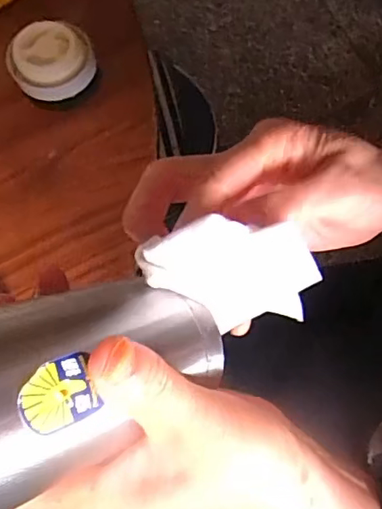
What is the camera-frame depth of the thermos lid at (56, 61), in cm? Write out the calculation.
Edge pixels: (5, 60), (96, 60)
Physical size parallel to the image plane ≈ 7.5 cm
Size in the image = 96 - 5 = 91 px
Focal length ≈ 540 px
Depth = focal length · physical size / size in the image = 540 · 7.5 / 91 = 44.5 cm
